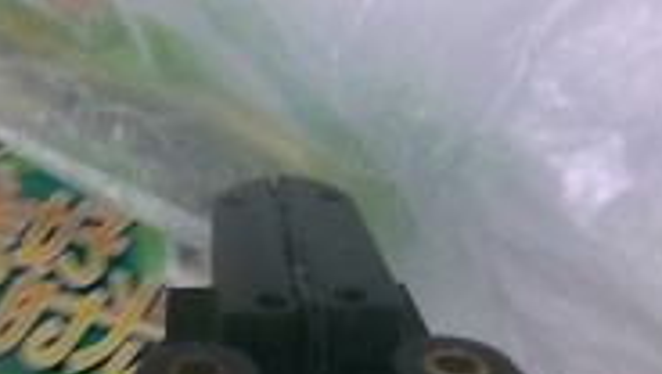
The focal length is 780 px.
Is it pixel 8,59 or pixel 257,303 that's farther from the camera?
pixel 8,59
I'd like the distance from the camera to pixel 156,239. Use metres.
0.123
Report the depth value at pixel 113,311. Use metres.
0.129
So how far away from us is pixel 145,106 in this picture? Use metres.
0.127
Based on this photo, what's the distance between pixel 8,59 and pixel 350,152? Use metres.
0.064
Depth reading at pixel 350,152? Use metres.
0.125
